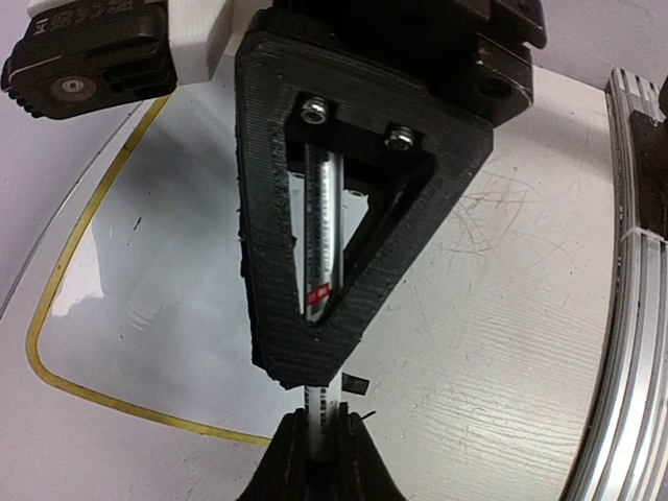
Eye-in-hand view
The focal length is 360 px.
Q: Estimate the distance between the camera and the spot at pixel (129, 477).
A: 262 millimetres
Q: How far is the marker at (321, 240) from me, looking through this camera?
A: 86 millimetres
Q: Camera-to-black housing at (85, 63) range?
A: 73 millimetres
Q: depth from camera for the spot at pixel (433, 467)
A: 239 millimetres
